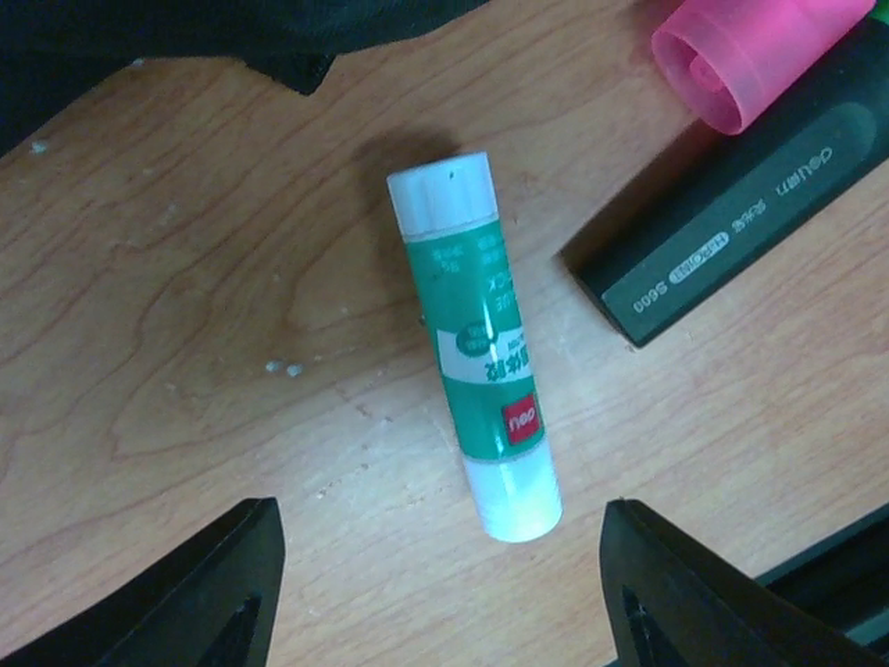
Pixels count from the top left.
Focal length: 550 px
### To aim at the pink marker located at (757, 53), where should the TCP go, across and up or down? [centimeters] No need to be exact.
right: 6 cm, up: 8 cm

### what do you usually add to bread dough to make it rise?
yeast

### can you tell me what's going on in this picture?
a gripper with two black fingers is open over a wood-grain surface with a green and white glue stick, a dark deli highlighter, a pink cap-like item and some black fabric at the top.

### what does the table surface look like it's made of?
wood

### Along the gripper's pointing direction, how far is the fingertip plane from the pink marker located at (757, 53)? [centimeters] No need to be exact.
4 cm

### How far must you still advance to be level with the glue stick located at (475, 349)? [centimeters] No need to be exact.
2 cm

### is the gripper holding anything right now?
no, nothing

